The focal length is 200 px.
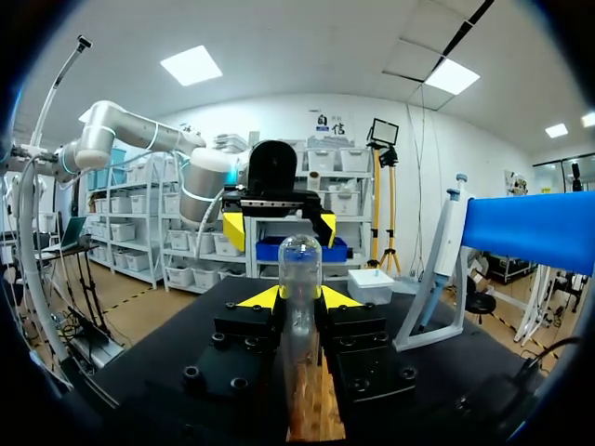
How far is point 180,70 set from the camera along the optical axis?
143.1 cm

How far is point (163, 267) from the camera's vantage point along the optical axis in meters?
1.89

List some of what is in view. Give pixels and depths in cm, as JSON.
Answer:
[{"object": "single test tube", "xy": [299, 280], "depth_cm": 11.4}]

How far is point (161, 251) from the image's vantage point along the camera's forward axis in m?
1.89

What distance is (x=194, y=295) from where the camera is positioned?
1921 millimetres

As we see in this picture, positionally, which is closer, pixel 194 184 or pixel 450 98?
pixel 194 184

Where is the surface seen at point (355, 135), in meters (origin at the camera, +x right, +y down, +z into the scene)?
(0.693, -1.046, 2.294)

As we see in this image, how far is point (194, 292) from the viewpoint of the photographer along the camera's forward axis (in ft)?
6.59

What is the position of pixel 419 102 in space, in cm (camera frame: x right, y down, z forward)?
(174.4, -168.3, 213.8)

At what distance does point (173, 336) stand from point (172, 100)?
3.15 metres

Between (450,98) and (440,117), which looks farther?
(440,117)

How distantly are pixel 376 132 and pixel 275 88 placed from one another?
155.0 centimetres

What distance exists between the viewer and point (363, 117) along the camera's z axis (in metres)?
2.29

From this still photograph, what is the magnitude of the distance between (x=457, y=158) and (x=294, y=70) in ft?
8.77

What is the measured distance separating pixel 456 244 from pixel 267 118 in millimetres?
2610

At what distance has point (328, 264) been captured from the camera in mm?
1759

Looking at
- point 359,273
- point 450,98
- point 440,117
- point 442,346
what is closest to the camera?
point 442,346

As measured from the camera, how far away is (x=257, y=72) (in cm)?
181.3
